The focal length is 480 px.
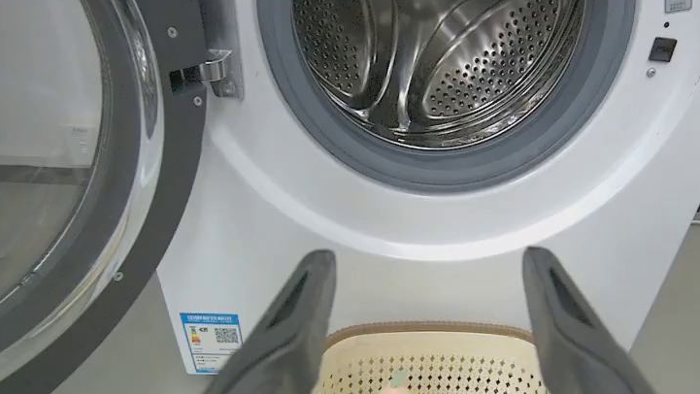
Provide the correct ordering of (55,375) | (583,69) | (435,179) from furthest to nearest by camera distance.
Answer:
(435,179), (583,69), (55,375)

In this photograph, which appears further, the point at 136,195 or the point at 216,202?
the point at 216,202

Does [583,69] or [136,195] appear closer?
[136,195]

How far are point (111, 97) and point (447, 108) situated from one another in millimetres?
596

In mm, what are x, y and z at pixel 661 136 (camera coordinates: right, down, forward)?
(313, -64, 438)

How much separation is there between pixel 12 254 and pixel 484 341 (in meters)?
0.453

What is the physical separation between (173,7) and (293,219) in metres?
0.222

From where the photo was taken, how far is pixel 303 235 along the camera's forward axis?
52.5cm

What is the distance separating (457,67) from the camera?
0.800 metres

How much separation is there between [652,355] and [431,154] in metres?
0.527

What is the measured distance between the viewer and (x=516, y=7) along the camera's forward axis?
0.745 m

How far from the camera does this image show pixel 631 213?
1.563 feet

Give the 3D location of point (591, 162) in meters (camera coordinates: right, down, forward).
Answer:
(0.254, -0.038, 0.473)

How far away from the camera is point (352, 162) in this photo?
50.3 centimetres

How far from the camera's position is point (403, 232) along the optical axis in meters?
0.533

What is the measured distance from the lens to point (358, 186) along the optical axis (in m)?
0.513

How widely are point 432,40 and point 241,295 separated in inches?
19.60

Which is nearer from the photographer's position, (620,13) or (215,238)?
(620,13)

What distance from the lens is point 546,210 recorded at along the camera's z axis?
503mm

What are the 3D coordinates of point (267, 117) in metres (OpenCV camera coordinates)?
(-0.078, -0.075, 0.486)

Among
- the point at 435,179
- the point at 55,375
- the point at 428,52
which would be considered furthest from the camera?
the point at 428,52

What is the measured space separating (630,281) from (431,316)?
0.818ft

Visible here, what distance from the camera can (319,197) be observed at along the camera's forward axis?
0.522 meters
